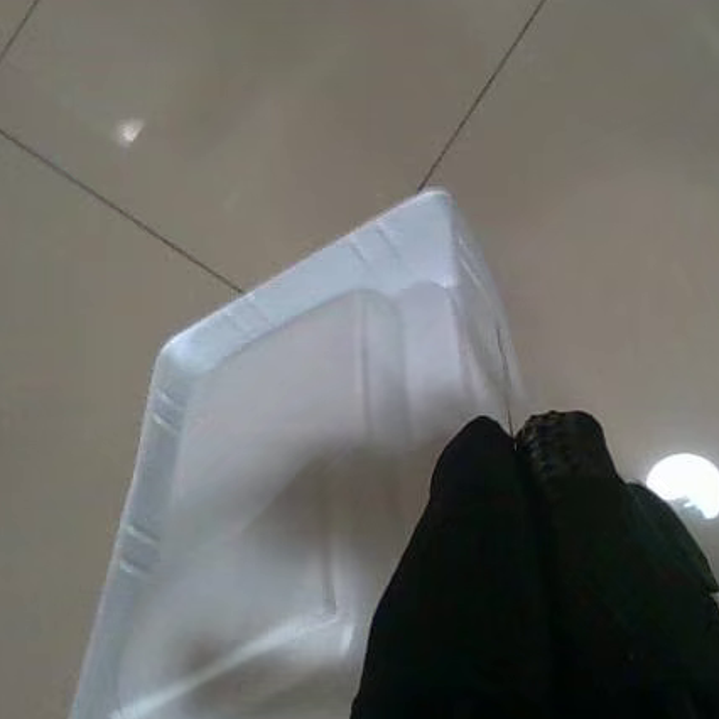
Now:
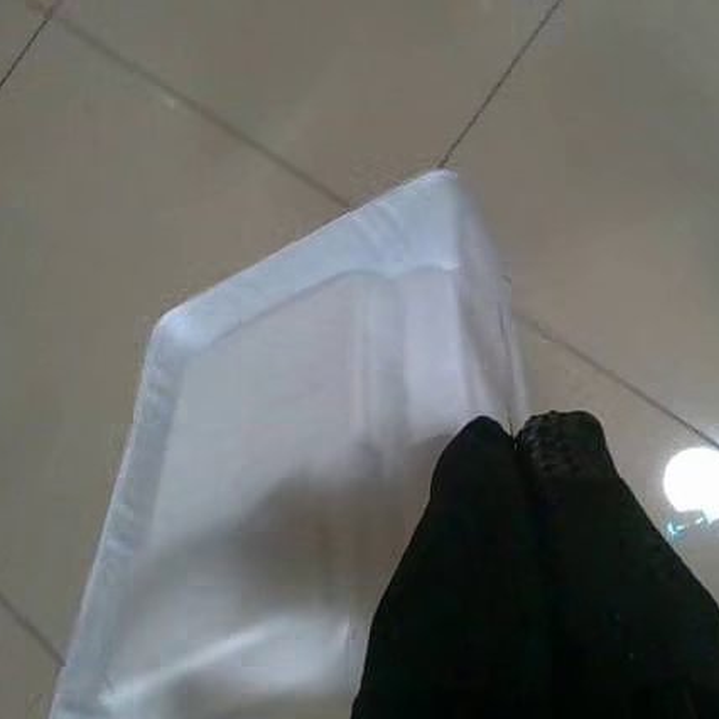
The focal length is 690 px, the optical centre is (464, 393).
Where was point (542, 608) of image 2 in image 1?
on the gripper
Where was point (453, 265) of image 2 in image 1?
moved
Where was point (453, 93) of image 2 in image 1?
[371, 187]
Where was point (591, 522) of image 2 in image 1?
on the gripper
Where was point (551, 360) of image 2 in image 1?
hidden
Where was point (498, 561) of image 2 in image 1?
on the gripper
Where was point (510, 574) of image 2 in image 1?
on the gripper
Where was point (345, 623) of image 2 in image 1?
moved
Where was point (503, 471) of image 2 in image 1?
on the gripper
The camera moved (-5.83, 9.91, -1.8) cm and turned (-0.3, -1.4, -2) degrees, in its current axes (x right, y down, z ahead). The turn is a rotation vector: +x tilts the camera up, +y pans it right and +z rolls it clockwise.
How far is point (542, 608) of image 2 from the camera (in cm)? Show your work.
Match in image 1: it moves with the camera, so can't triangulate
Depth by eye ≈ 6.3 cm
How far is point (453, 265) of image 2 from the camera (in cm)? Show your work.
Match in image 1: it moved, so can't triangulate
Depth by eye ≈ 13.6 cm
